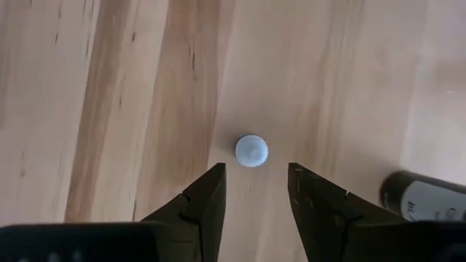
Operator: Lateral offset, tool tip to the small bottle at column 419, row 196?
Robot: Estimate: 9.6cm right.
Operator: Check the wrist cam and decide if the hand goes up or down to aim at the small bottle at column 419, row 196.
Robot: Camera frame says down.
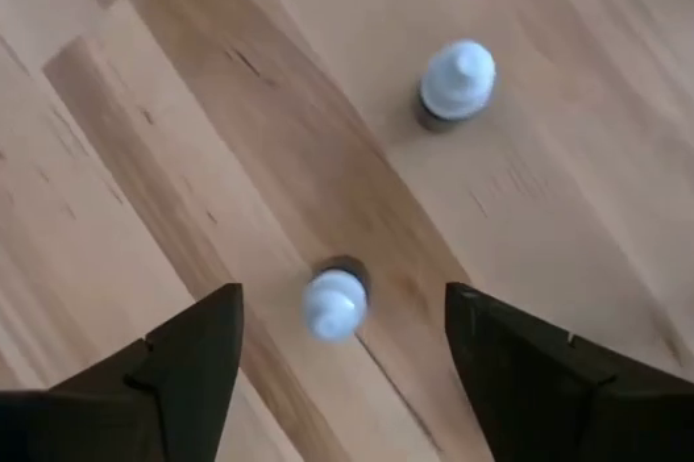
Operator: Lateral offset, tool tip to the small white-capped bottle at column 457, row 80?
Robot: Estimate: 2.5cm right.
Operator: Check the wrist cam and decide if the hand goes up or down to aim at the small white-capped bottle at column 457, row 80.
Robot: Camera frame says up.
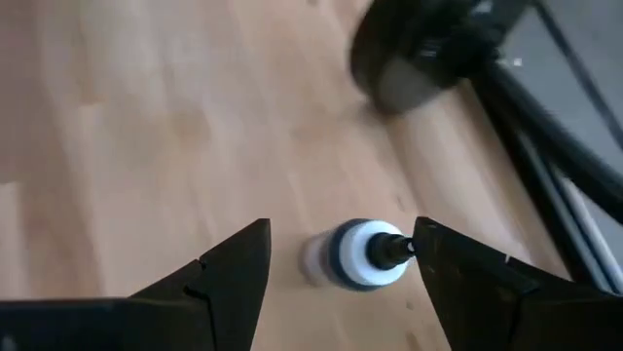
Operator: Lateral offset, tool tip to the small bottle?
Robot: Estimate: 1.2cm right.
Operator: Check the wrist cam and decide if the hand goes up or down to aim at the small bottle.
Robot: Camera frame says down.
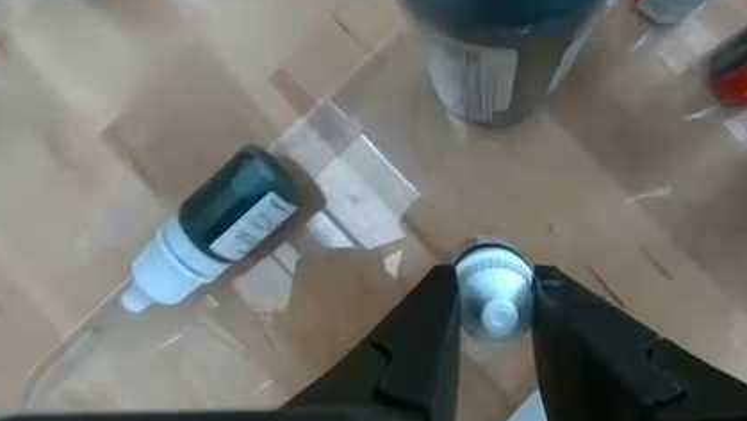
Operator: Lateral offset, tool tip to the small bottle at column 246, row 198?
Robot: Estimate: 5.7cm left.
